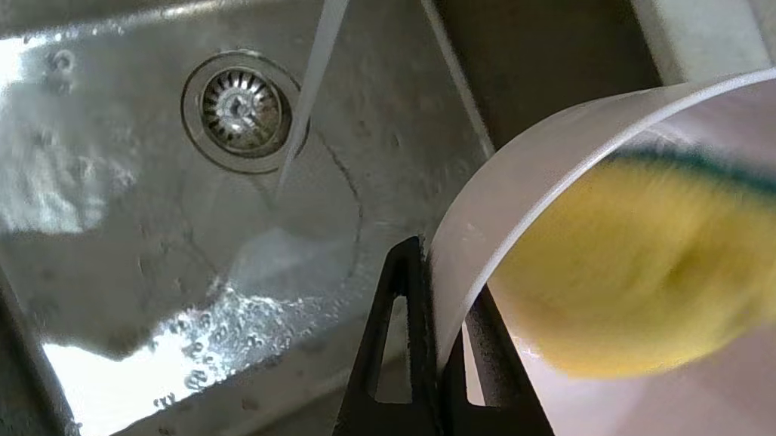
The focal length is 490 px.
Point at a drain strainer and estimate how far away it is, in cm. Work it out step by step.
Location: (241, 91)
Edges: (226, 168), (248, 52)
Size in the image = √((248 - 226)² + (168 - 52)²) = 118 px
Physical size ≈ 11.7 cm
Depth = focal length × physical size / size in the image = 490 × 11.7 / 118 = 48.6 cm
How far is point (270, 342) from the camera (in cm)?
44.8
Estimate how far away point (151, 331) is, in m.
0.417
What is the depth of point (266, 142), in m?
0.469
